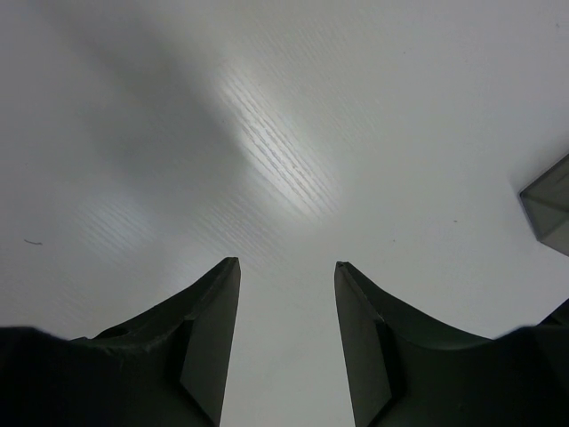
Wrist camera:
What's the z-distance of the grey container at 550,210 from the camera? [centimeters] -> Somewhere near 30.6 centimeters.
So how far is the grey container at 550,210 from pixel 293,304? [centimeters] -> ~24.3 centimeters
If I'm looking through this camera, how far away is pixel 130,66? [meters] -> Somewhere near 0.221 meters.
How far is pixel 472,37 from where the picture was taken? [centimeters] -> Estimated at 27.1 centimeters.
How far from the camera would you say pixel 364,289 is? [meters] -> Pixel 364,289 sits about 0.106 meters away.
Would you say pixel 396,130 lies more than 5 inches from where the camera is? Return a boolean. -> true
